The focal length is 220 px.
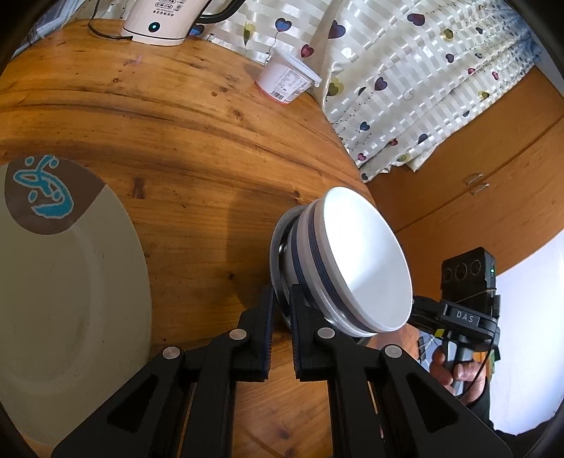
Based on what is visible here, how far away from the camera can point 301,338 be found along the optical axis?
3.14 inches

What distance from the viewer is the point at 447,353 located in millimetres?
155

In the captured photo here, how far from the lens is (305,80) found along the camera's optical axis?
12.88 inches

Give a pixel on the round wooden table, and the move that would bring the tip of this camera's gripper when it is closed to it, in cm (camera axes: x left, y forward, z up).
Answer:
(176, 141), offset (9.7, 4.2, 12.3)

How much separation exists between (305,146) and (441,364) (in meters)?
0.374

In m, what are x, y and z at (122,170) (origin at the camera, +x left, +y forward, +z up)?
(0.120, 0.127, 0.050)

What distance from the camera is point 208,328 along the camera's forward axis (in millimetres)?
126

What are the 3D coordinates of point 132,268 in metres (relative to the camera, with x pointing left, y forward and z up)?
(0.070, 0.084, -0.015)

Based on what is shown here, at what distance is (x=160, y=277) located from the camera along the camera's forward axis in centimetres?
12.0

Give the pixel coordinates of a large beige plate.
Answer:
(71, 299)

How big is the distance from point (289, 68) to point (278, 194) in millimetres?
267

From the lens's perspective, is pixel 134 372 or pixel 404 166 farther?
pixel 404 166

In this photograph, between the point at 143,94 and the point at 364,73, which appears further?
the point at 364,73

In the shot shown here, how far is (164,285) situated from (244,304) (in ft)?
0.196

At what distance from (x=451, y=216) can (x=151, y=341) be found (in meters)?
1.076

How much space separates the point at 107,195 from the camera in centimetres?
8.7

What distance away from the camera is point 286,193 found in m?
0.243

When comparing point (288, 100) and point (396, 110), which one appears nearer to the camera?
point (288, 100)

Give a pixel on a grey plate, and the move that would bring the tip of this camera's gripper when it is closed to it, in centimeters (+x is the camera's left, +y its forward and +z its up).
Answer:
[279,261], offset (0.1, 1.2, 1.8)

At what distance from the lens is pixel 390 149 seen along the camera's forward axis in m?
0.861
